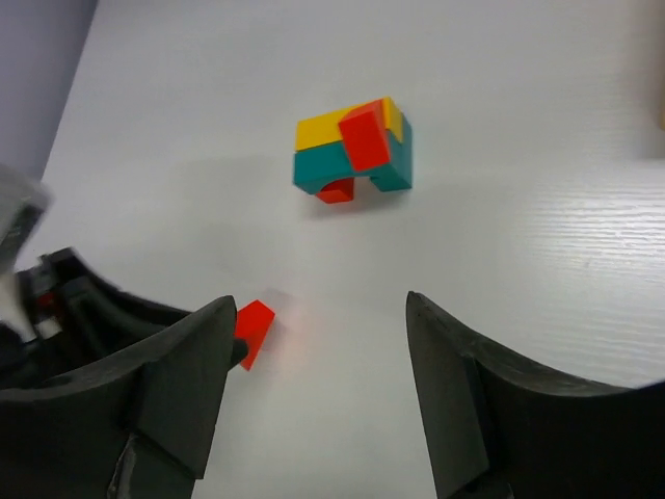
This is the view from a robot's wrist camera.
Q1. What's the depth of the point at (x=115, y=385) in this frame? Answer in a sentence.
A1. It's about 0.073 metres away.

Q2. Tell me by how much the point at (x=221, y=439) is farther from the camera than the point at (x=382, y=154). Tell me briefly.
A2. 0.067 metres behind.

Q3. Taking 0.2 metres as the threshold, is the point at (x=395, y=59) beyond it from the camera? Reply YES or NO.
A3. YES

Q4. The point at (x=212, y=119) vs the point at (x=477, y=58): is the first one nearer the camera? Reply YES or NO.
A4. NO

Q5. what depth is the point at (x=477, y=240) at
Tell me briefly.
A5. Looks like 0.275 metres.

